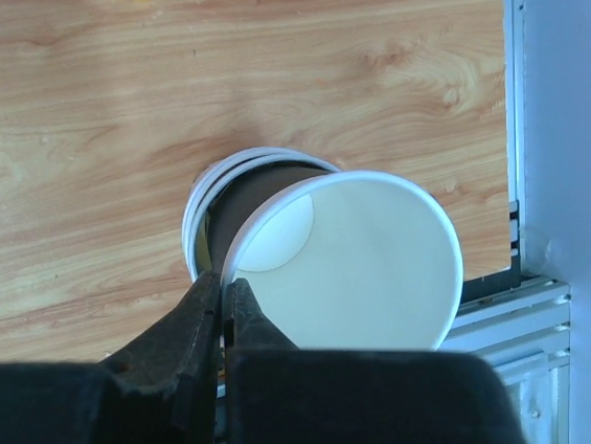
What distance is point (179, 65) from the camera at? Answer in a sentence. From the viewpoint of this photo, point (179, 65) is 310 millimeters away.
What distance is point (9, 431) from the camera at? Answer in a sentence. From the viewpoint of this photo, point (9, 431) is 29 millimeters away.
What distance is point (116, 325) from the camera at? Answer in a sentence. From the viewpoint of this photo, point (116, 325) is 332 millimeters away.
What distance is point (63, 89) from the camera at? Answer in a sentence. From the viewpoint of this photo, point (63, 89) is 288 millimeters away.
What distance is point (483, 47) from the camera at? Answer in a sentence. From the viewpoint of this photo, point (483, 47) is 387 millimeters away.
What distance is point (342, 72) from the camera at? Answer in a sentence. From the viewpoint of this photo, point (342, 72) is 351 millimeters away.
